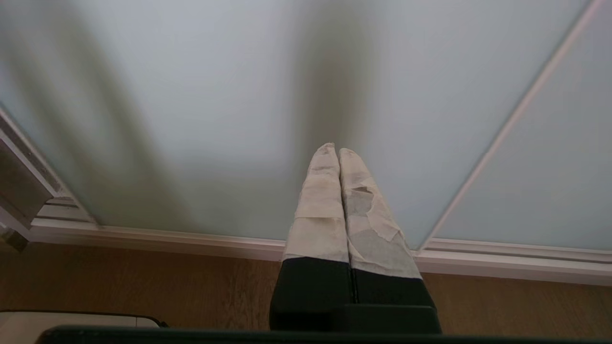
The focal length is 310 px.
lens-to-pixel (573, 16) distance:
0.36 metres
lens-to-pixel (565, 135) distance:
0.51 metres
lens-to-pixel (355, 26) distance:
0.38 metres
lens-to-pixel (4, 132) distance:
0.66 metres
lens-to-pixel (81, 167) distance:
0.62 metres
lens-to-pixel (218, 82) distance:
0.45 metres
